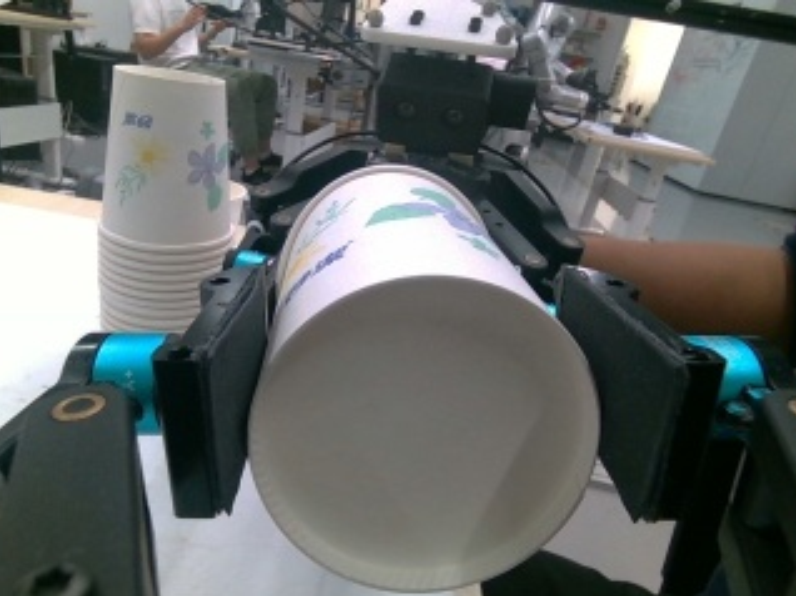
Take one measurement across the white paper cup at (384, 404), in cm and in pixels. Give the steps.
Physical span ≈ 5.2 cm
Edges: (262, 500), (531, 291)
Span in pixels = √((531 - 262)² + (500 - 291)²) = 341 px
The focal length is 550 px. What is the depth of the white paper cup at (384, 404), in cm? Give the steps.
Distance from the camera = focal length · physical span / span in pixels = 550 · 5.2 / 341 = 8.4 cm
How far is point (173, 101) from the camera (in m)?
0.251
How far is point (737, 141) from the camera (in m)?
4.367
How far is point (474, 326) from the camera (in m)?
0.078
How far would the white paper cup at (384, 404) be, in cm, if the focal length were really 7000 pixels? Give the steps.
Distance from the camera = focal length · physical span / span in pixels = 7000 · 5.2 / 341 = 106.7 cm
